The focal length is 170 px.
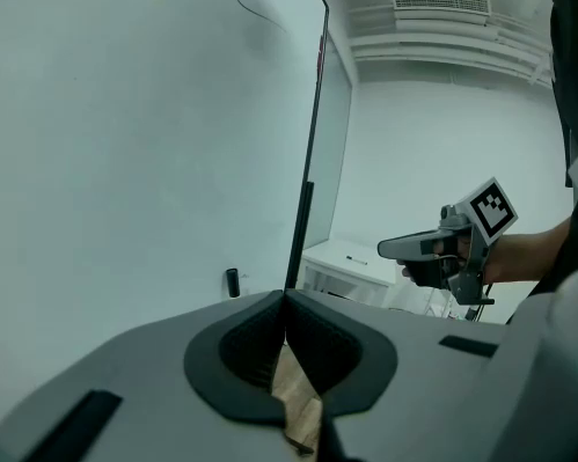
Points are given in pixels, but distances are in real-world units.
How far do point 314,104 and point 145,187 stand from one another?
377 millimetres

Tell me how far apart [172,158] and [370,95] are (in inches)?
81.17

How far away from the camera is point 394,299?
62.98 inches

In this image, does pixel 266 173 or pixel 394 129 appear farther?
pixel 394 129

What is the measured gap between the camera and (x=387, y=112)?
136.3 cm

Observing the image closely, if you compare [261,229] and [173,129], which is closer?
[173,129]

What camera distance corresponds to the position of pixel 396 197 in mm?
1433

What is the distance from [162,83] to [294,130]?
242mm

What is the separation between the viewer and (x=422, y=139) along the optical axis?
4.174 feet

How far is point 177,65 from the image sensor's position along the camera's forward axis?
99mm

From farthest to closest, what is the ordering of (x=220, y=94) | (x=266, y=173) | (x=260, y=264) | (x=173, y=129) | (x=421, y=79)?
(x=421, y=79) → (x=260, y=264) → (x=266, y=173) → (x=220, y=94) → (x=173, y=129)

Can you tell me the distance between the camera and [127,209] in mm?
111

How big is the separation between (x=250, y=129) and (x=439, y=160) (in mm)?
1820

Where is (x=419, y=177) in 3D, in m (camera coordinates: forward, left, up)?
(1.330, -1.186, 0.447)

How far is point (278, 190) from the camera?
30.1 cm

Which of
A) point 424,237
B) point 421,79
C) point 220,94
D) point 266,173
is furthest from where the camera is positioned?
point 421,79

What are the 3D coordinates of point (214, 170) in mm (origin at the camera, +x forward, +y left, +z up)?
(178, 83, 67)

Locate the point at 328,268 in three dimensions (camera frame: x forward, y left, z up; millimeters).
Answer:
(1021, -231, -220)

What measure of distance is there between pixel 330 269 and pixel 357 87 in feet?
5.948

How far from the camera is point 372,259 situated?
121.5cm

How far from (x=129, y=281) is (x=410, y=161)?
187.6 centimetres

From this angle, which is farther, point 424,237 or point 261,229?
point 261,229

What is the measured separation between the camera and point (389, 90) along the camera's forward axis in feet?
4.319
